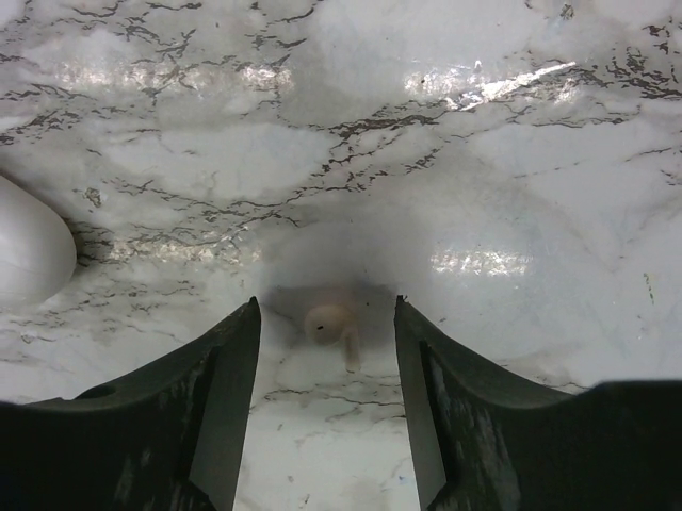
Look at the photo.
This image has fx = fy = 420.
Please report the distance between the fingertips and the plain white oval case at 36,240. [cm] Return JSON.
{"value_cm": 9.7}

